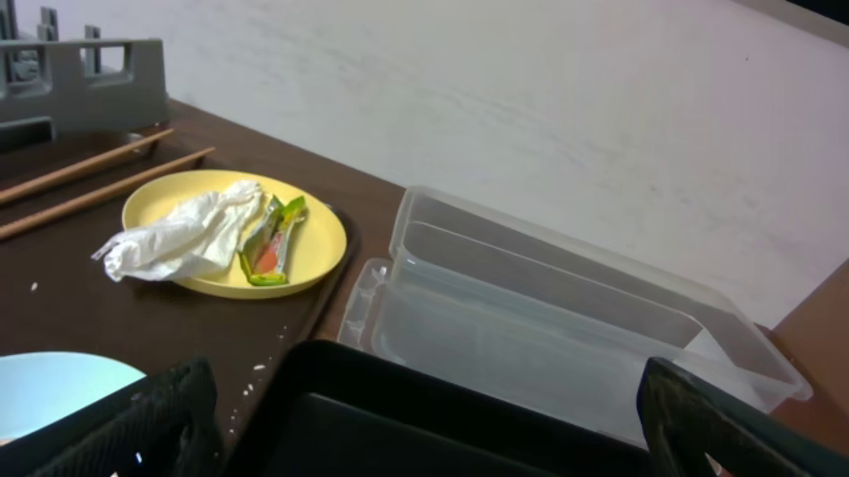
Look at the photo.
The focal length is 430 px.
Is a leftward sweep from the image centre the one that risks meeting the white napkin at (181, 247)?
Answer: yes
Turned upside down by a half turn, would the image show the white napkin at (181, 247) in its right half?
Answer: yes
